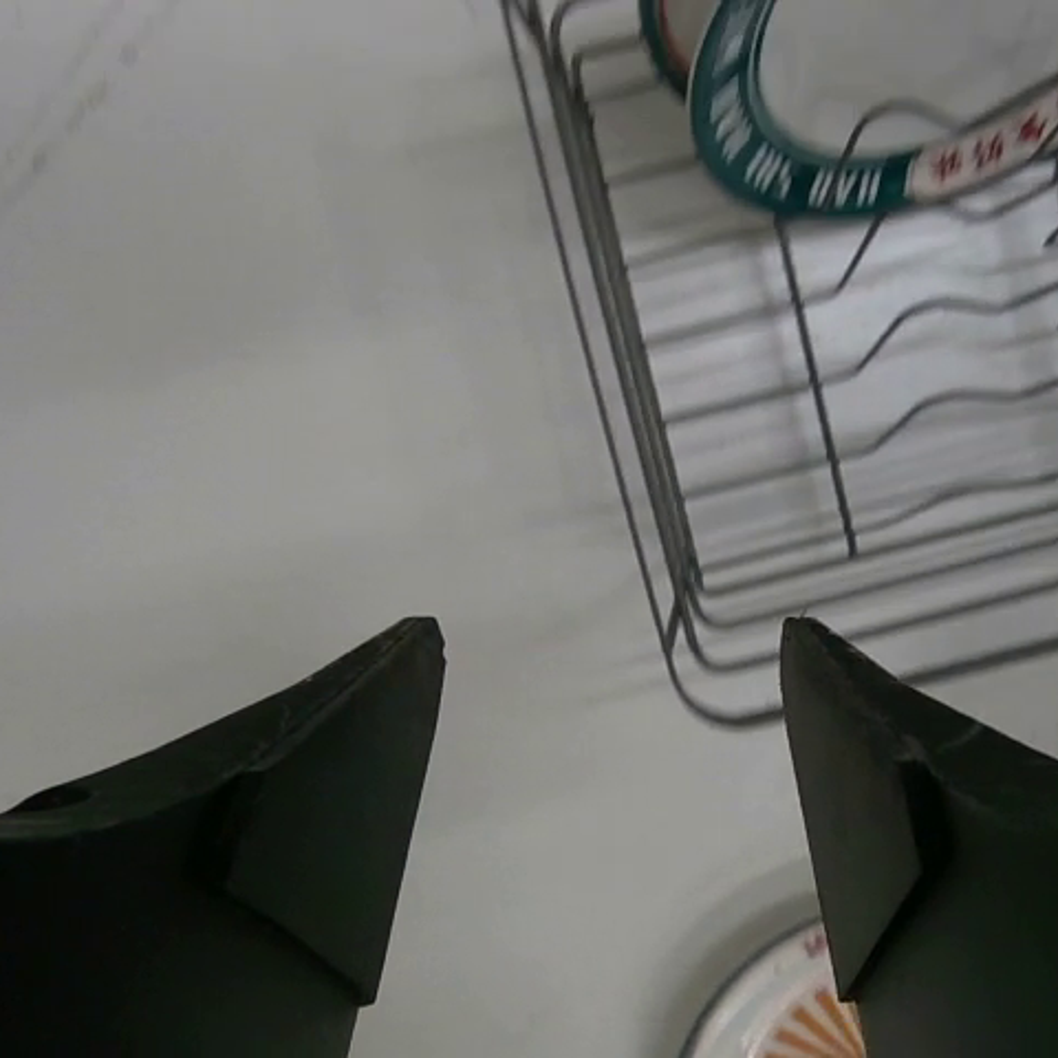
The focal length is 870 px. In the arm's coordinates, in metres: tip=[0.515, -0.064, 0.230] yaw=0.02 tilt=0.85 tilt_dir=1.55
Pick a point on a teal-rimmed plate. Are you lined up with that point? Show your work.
Teal-rimmed plate: at (792, 78)
Where the gripper would land if lowered vertically: (603, 560)
Error right in the picture ≈ 0.059 m
Error up in the picture ≈ 0.155 m
Picture right, in the arm's axes = (cos(yaw), sin(yaw)) = (cos(0.02), sin(0.02)) = (1.000, 0.020)
Picture up, in the arm's axes = (-sin(yaw), cos(yaw)) = (-0.020, 1.000)
Move = error right × picture right + error up × picture up = 0.059 × (1.000, 0.020) + 0.155 × (-0.020, 1.000) = (0.056, 0.156) m
Target = tip + move = (0.515, -0.064) + (0.056, 0.156) = (0.571, 0.092) m
Distance to move = √(0.056² + 0.156²) = 0.166 m
Lined up (within 0.02 m)? 0.166 ≥ 0.02, so no
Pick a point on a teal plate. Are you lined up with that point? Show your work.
Teal plate: at (757, 159)
Where the gripper would land if lowered vertically: (603, 560)
Error right in the picture ≈ 0.052 m
Error up in the picture ≈ 0.138 m
Picture right, in the arm's axes = (cos(yaw), sin(yaw)) = (cos(0.02), sin(0.02)) = (1.000, 0.020)
Picture up, in the arm's axes = (-sin(yaw), cos(yaw)) = (-0.020, 1.000)
Move = error right × picture right + error up × picture up = 0.052 × (1.000, 0.020) + 0.138 × (-0.020, 1.000) = (0.049, 0.139) m
Target = tip + move = (0.515, -0.064) + (0.049, 0.139) = (0.564, 0.075) m
Distance to move = √(0.049² + 0.139²) = 0.147 m
Lined up (within 0.02 m)? 0.147 ≥ 0.02, so no
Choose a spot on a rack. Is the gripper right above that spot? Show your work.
Rack: at (1012, 424)
Where the gripper would land if lowered vertically: (603, 560)
Error right in the picture ≈ 0.169 m
Error up in the picture ≈ 0.056 m
Picture right, in the arm's axes = (cos(yaw), sin(yaw)) = (cos(0.02), sin(0.02)) = (1.000, 0.020)
Picture up, in the arm's axes = (-sin(yaw), cos(yaw)) = (-0.020, 1.000)
Move = error right × picture right + error up × picture up = 0.169 × (1.000, 0.020) + 0.056 × (-0.020, 1.000) = (0.168, 0.059) m
Target = tip + move = (0.515, -0.064) + (0.168, 0.059) = (0.683, -0.005) m
Distance to move = √(0.168² + 0.059²) = 0.178 m
Lined up (within 0.02 m)? 0.178 ≥ 0.02, so no
